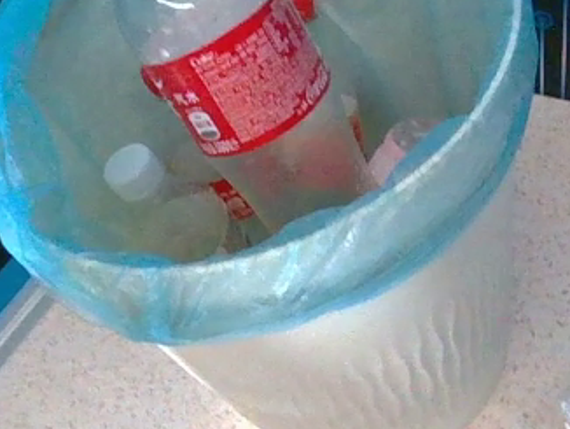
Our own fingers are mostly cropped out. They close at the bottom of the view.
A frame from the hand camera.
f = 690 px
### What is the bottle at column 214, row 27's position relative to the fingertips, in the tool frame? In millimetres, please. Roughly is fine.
left 9 mm, up 12 mm, forward 166 mm

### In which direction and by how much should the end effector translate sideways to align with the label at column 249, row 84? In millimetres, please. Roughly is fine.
right 3 mm

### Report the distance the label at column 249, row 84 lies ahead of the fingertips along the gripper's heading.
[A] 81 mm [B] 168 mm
[B] 168 mm

